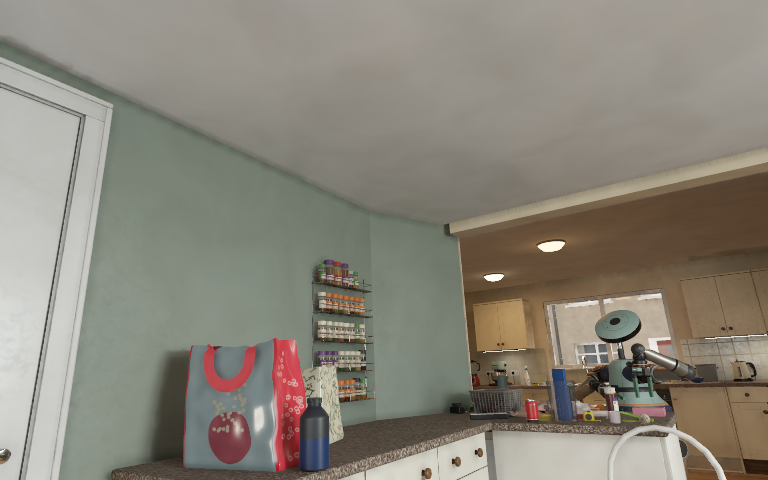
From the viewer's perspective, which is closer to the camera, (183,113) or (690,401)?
(183,113)

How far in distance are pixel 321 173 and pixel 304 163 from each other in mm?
141

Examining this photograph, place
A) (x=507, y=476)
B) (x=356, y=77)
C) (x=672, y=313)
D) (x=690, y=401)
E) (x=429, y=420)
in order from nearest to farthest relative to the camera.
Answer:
(x=356, y=77) → (x=507, y=476) → (x=429, y=420) → (x=690, y=401) → (x=672, y=313)

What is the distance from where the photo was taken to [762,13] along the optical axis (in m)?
1.426

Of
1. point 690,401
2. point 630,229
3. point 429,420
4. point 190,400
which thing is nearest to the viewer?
point 190,400

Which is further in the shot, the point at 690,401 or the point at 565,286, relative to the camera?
the point at 565,286

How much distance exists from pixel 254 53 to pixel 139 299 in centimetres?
97.7

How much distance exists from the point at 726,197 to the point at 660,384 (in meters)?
2.681

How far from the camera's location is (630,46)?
1554mm

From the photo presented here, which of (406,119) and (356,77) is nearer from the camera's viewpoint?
(356,77)

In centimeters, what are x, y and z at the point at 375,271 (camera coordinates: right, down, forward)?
(-5.5, 20.3, 289.4)

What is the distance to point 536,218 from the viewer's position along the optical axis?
3002 millimetres

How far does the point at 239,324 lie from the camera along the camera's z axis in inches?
78.16

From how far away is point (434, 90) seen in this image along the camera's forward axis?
1.761 metres

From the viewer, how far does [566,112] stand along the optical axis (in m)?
1.935

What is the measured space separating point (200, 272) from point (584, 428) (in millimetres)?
1836

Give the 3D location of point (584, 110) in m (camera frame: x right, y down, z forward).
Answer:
(0.858, -0.554, 1.924)

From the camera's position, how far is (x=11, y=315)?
1.334m

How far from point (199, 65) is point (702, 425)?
602.7 centimetres

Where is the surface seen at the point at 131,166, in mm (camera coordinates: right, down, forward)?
(-968, -282, 1724)

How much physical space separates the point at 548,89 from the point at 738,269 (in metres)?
5.390

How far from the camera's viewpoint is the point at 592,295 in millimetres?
6452

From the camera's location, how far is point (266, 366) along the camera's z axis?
4.784 ft
